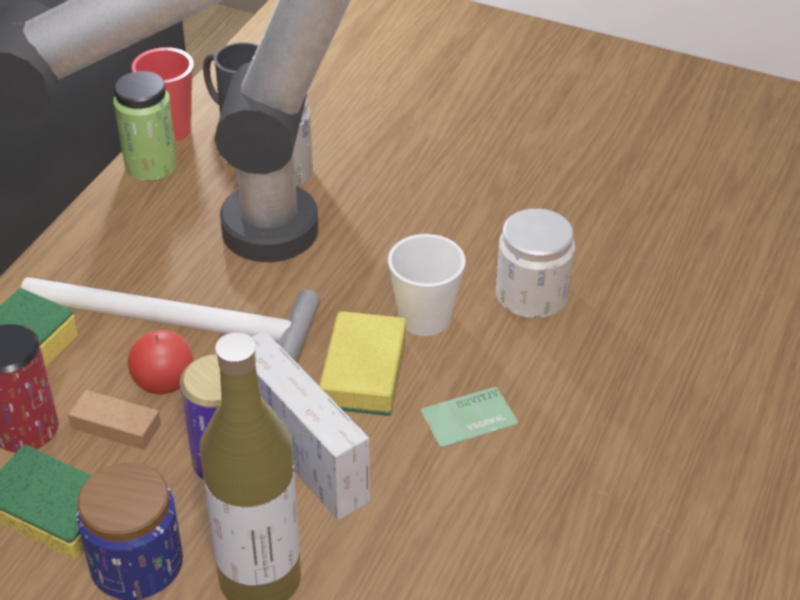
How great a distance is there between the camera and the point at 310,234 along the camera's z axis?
1597 millimetres

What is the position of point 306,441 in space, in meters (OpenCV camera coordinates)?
(-0.087, 0.132, 1.310)

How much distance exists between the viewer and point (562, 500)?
1352 millimetres

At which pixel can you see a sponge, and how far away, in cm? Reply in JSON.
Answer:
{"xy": [364, 362], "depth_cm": 143.7}

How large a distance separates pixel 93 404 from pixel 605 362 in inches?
20.96

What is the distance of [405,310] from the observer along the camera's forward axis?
58.66 inches

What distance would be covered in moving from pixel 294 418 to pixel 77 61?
1.389 feet

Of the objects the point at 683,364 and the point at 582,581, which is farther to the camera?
the point at 683,364

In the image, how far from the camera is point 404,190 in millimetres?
1689

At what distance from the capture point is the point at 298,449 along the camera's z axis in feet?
4.387

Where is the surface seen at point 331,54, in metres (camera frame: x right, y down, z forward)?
(-0.093, -0.332, 1.897)

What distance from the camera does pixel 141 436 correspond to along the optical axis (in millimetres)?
1378

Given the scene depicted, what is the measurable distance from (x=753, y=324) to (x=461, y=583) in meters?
0.472

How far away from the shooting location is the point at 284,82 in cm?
144.3

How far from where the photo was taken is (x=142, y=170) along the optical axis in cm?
167.9

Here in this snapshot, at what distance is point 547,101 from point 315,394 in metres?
0.667

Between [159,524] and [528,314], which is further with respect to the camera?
[528,314]

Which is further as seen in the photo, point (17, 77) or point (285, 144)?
point (285, 144)
